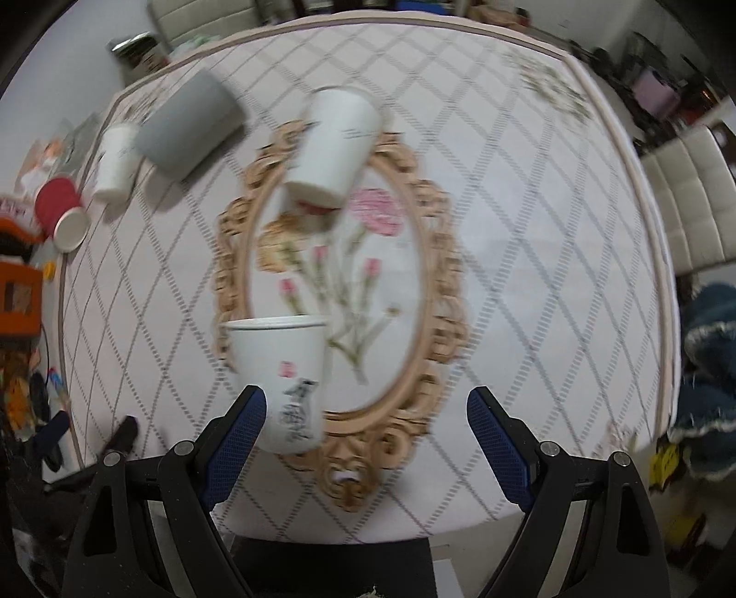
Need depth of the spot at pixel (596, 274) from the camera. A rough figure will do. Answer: ~9 in
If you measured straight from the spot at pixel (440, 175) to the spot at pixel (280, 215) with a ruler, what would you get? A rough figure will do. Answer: ~6 in
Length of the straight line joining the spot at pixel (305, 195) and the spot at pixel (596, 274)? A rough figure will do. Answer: ~12 in
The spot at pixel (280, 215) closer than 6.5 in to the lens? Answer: no
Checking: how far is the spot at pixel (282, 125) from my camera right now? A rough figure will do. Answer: ~9 in
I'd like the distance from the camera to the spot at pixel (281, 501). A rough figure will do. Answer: ~8 in
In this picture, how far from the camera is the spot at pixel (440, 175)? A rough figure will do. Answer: ~9 in
